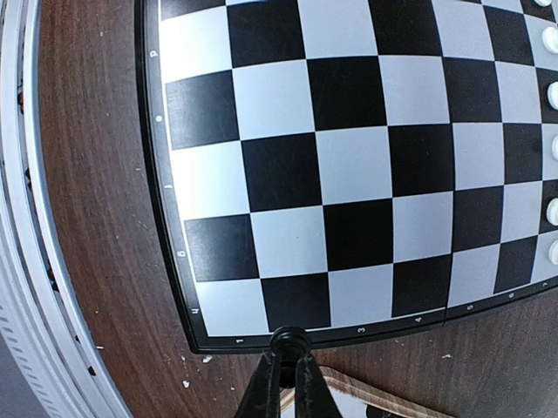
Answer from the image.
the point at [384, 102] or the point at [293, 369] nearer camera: the point at [293, 369]
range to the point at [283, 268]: 0.13 meters
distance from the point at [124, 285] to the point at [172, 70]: 0.12 meters
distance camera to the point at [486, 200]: 0.12 meters
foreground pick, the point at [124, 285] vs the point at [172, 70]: the point at [172, 70]
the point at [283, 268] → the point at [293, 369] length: 0.05 meters
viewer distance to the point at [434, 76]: 0.11 meters
